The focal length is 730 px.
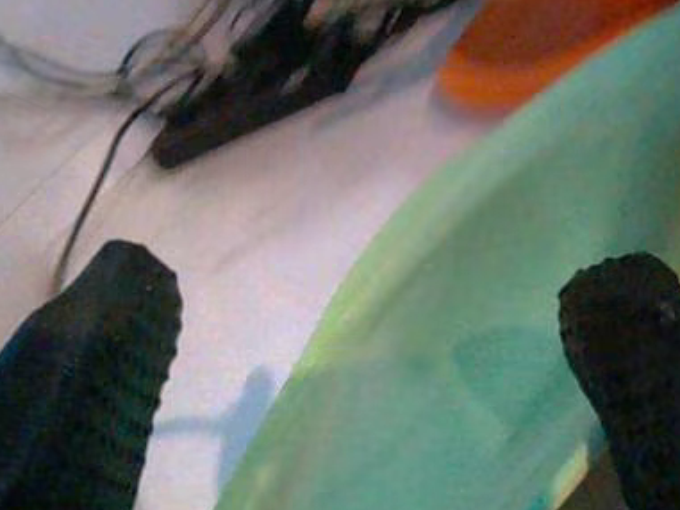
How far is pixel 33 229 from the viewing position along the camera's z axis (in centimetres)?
75.6

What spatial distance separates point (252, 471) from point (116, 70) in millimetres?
589

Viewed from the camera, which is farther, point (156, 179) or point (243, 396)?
point (156, 179)

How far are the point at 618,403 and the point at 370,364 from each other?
18.0cm

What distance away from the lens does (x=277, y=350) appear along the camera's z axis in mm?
356

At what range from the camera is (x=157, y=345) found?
0.303 ft

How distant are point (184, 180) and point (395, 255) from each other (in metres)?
0.398

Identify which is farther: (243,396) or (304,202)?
(304,202)

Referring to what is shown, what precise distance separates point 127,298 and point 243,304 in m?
0.328

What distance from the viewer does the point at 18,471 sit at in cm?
6.1

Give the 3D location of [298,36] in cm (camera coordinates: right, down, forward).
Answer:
(-3.3, -17.4, 56.1)

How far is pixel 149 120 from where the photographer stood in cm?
77.4

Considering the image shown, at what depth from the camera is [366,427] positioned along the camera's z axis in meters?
0.238

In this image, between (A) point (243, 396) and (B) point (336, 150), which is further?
(B) point (336, 150)

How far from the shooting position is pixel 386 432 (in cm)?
22.8

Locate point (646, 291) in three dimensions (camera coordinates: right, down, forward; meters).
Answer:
(0.037, 0.004, 0.086)

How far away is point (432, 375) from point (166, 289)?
0.151 metres

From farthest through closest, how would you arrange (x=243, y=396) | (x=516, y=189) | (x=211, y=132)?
(x=211, y=132) > (x=243, y=396) > (x=516, y=189)

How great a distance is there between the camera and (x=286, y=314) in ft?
1.227

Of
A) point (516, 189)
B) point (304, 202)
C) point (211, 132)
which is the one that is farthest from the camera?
point (211, 132)

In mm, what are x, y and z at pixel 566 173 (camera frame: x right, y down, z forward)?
(69, -25, 220)

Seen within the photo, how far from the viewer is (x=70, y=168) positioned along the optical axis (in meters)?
0.756

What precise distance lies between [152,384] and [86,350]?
0.057ft
